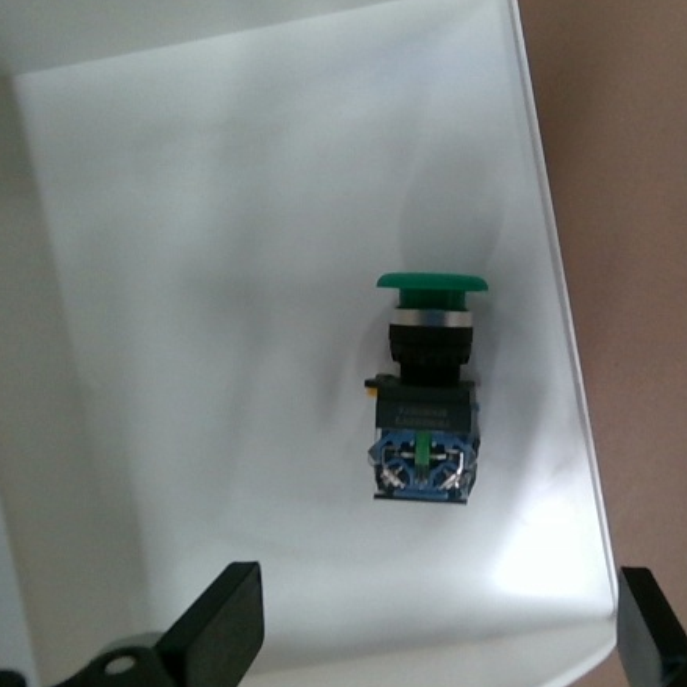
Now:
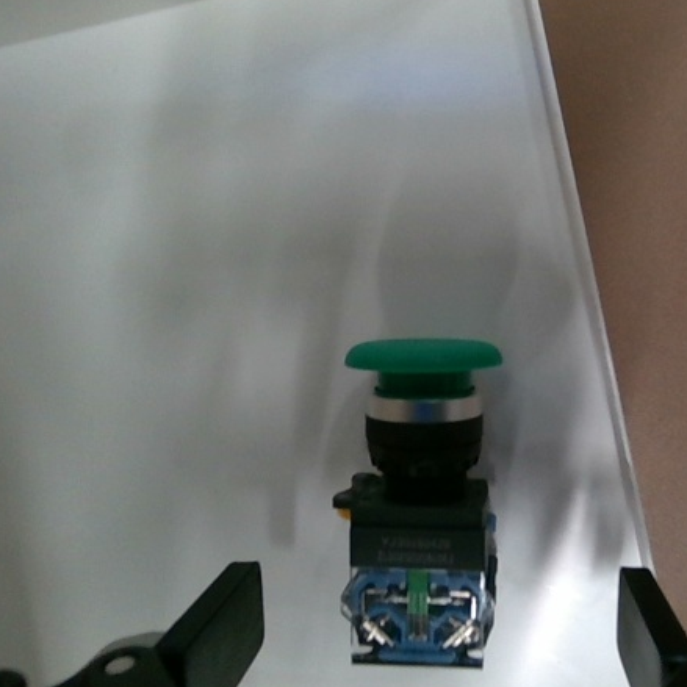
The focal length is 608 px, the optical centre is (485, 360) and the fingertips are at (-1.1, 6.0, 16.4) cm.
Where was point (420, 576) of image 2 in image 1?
[424, 436]
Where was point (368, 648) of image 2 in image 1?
[385, 489]
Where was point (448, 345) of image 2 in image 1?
[449, 275]
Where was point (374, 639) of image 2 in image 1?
[390, 482]
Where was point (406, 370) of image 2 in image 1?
[419, 286]
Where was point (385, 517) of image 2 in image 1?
[401, 394]
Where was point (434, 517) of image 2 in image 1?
[436, 395]
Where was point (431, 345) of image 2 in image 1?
[437, 275]
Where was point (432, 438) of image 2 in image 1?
[437, 338]
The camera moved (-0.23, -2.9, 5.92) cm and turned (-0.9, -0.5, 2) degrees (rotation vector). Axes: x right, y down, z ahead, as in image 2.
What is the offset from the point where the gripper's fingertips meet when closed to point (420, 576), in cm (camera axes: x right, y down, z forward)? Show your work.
Same point in image 1: (424, 436)
Lens distortion: small
Without the rotation = (424, 436) rotated by (0.9, 0.5, -2) degrees = (432, 428)
Shift in y = 428 - 576 = -148 px
Pixels from centre = 428 - 360 = 68 px
Depth = (focal length * move down - pixels from centre * move ahead) / shift = (608 * (-2.9) - 68 * 5.92) / (-148) = (-1763.2 - 402.56) / (-148) = -2165.76 / (-148) = 14.6 cm
Right of the camera = (x - centre x) * depth / focal length = (420 - 485) * 14.6 / 608 = -1.6 cm
Down from the camera = (y - centre y) * depth / focal length = (576 - 360) * 14.6 / 608 = 5.2 cm
From the fingertips = (right, down, depth) - fingertips = (-1.6, 5.2, 14.6) - (-1.1, 6.0, 16.4) = (-0.5, -0.8, -1.8) cm
Is that point where the fingertips would close? yes
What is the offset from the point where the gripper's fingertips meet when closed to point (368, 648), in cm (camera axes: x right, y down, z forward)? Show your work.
Same point in image 1: (385, 489)
Lens distortion: small
Without the rotation = (385, 489) rotated by (0.9, 0.5, -2) degrees = (395, 482)
Shift in y = 482 - 648 = -166 px
Pixels from centre = 482 - 360 = 122 px
Depth = (focal length * move down - pixels from centre * move ahead) / shift = (608 * (-2.9) - 122 * 5.92) / (-166) = (-1763.2 - 722.24) / (-166) = -2485.44 / (-166) = 15.0 cm
Right of the camera = (x - centre x) * depth / focal length = (368 - 485) * 15.0 / 608 = -2.9 cm
Down from the camera = (y - centre y) * depth / focal length = (648 - 360) * 15.0 / 608 = 7.1 cm
From the fingertips = (right, down, depth) - fingertips = (-2.9, 7.1, 15.0) - (-1.1, 6.0, 16.4) = (-1.8, 1.1, -1.4) cm
Is that point where the fingertips would close? yes
